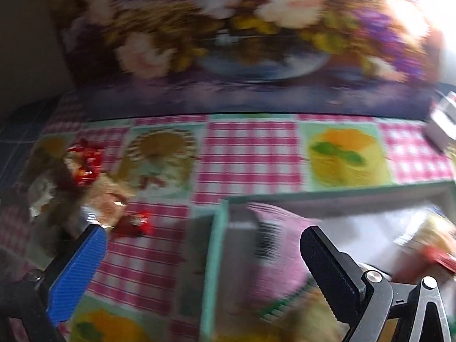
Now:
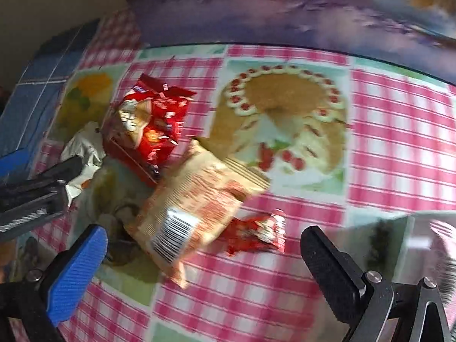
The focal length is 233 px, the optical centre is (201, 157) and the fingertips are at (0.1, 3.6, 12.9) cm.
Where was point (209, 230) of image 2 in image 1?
[106, 221]
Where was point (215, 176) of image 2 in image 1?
[107, 188]
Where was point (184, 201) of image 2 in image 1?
[90, 201]
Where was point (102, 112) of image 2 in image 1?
[57, 163]
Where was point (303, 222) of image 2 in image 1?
[163, 217]
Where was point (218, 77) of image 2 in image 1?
[125, 139]
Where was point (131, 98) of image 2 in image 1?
[72, 150]
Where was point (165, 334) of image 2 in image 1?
[84, 300]
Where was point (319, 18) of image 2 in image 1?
[184, 93]
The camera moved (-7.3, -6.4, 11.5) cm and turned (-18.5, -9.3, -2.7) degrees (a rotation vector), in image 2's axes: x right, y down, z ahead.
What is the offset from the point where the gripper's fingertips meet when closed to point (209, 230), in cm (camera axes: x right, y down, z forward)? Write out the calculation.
Same point in image 1: (106, 221)
Lens distortion: noticeable, but triangulation still works here
Corrected for the turn = (106, 221) rotated by (18.5, 9.3, 2.7) degrees = (149, 140)
Parallax in y = 140 - 230 = -90 px
Pixels from centre = 140 - 157 = -17 px
Depth = (focal length * move down - pixels from centre * move ahead) / parallax = (233 * (-6.4) - (-17) * 11.5) / (-90) = (-1491.2 - (-195.5)) / (-90) = -1295.7 / (-90) = 14.4 cm
Right of the camera = (x - centre x) * depth / focal length = (209 - 201) * 14.4 / 233 = 0.5 cm
Down from the camera = (y - centre y) * depth / focal length = (230 - 157) * 14.4 / 233 = 4.5 cm
From the fingertips = (right, down, depth) - fingertips = (0.5, 4.5, 14.4) - (0.1, 3.6, 12.9) = (0.4, 0.9, 1.5) cm
Between the fingers? maybe
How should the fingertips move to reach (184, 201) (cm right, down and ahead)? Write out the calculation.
Same point in image 1: (90, 201)
Lens distortion: noticeable, but triangulation still works here
Corrected for the turn = (90, 201) rotated by (18.5, 9.3, 2.7) degrees = (134, 120)
Parallax in y = 120 - 201 = -81 px
Pixels from centre = 120 - 157 = -37 px
Depth = (focal length * move down - pixels from centre * move ahead) / parallax = (233 * (-6.4) - (-37) * 11.5) / (-81) = (-1491.2 - (-425.5)) / (-81) = -1065.7 / (-81) = 13.2 cm
Right of the camera = (x - centre x) * depth / focal length = (184 - 201) * 13.2 / 233 = -1.0 cm
Down from the camera = (y - centre y) * depth / focal length = (201 - 157) * 13.2 / 233 = 2.5 cm
From the fingertips = (right, down, depth) - fingertips = (-1.0, 2.5, 13.2) - (0.1, 3.6, 12.9) = (-1.1, -1.1, 0.3) cm
Between the fingers? maybe
